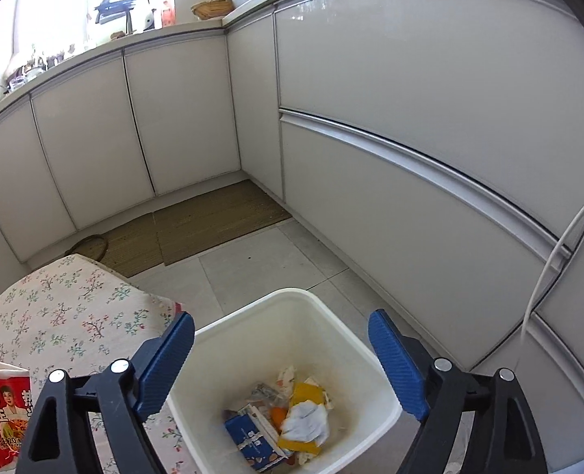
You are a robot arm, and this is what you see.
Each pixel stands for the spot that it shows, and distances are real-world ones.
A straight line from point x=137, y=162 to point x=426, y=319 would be 106.3cm long.
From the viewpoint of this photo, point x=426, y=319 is 44.0cm away.
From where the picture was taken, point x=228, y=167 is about 106.5cm away.
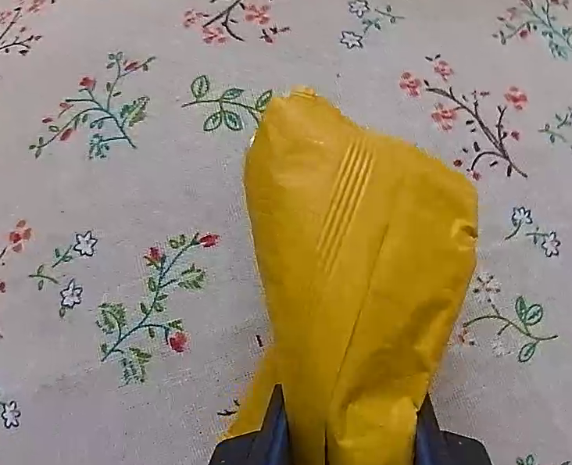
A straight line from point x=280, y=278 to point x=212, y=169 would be 7.5cm long.
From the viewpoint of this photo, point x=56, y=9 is 19.3cm away.
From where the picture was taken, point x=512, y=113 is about 17.4cm away.
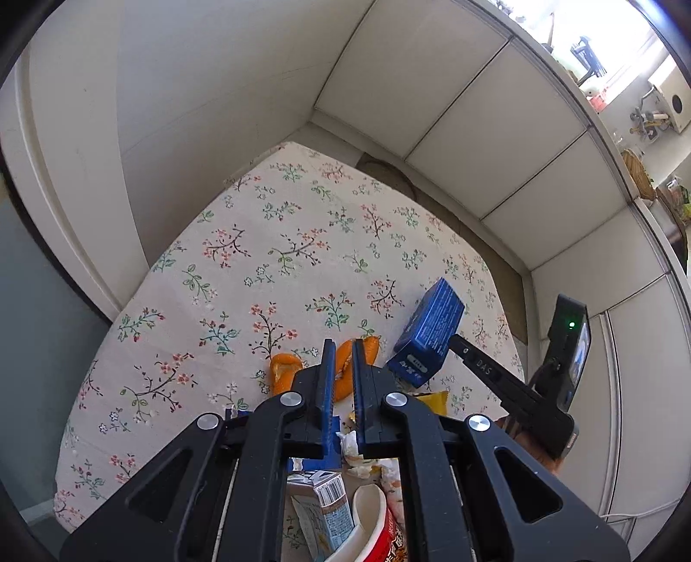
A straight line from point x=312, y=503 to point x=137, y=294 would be 24.9cm long.
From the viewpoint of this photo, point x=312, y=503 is 16.0cm away.
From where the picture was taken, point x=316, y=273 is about 30.7cm away.
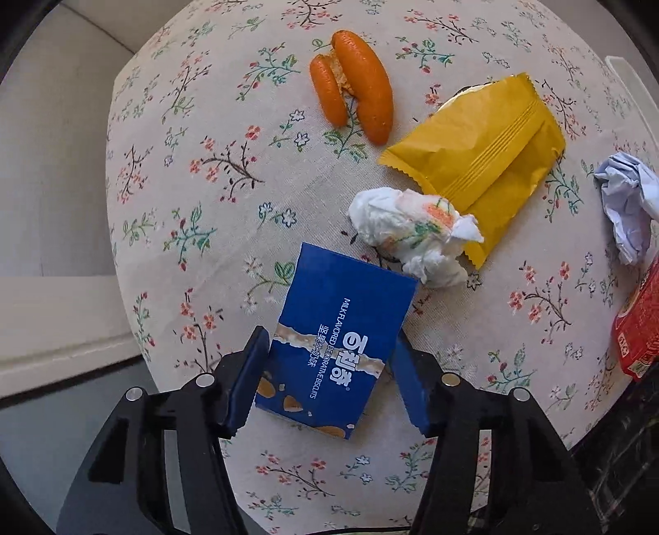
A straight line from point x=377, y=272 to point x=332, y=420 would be 7.6cm long.
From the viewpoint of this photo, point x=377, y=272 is 10.8cm away.
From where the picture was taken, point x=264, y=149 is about 13.5cm away.
